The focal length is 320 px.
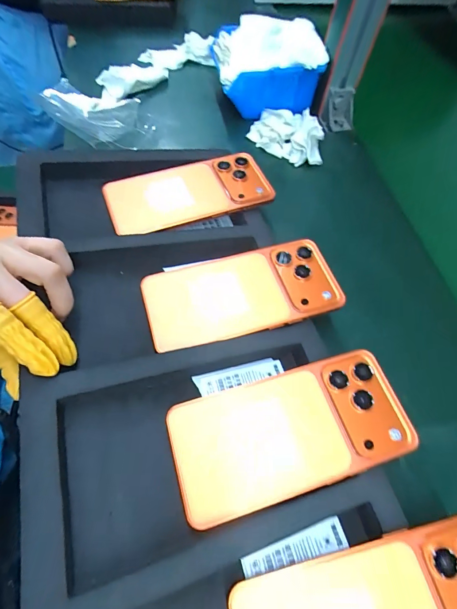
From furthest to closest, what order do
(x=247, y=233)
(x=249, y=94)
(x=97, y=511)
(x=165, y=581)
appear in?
(x=249, y=94), (x=247, y=233), (x=97, y=511), (x=165, y=581)

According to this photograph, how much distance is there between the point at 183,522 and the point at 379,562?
0.118 metres

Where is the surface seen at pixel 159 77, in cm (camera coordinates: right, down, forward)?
(-10.5, -34.2, 48.9)

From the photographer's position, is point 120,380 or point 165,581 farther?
point 120,380

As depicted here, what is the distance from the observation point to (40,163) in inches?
12.18

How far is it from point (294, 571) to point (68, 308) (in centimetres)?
22.0

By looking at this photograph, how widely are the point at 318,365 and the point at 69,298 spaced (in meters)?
0.189

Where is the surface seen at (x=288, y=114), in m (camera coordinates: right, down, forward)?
(0.078, -0.248, 0.423)

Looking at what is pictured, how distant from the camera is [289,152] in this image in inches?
16.05

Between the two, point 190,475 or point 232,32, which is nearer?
point 190,475

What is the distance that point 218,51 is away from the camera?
0.444 metres

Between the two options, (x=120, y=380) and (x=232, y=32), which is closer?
(x=120, y=380)

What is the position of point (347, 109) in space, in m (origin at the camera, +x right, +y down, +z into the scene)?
(0.165, -0.271, 0.448)

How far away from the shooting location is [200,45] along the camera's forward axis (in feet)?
1.658

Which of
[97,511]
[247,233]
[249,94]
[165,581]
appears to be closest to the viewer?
[165,581]

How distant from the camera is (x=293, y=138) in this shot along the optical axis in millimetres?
402

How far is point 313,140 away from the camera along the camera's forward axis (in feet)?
1.312

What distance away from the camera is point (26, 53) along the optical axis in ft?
2.071

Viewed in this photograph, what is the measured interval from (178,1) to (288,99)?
0.796ft

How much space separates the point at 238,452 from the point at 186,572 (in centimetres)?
6.9

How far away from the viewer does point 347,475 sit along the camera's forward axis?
21.2 cm

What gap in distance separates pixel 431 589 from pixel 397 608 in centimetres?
2.2

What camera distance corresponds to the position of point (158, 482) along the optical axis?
208mm
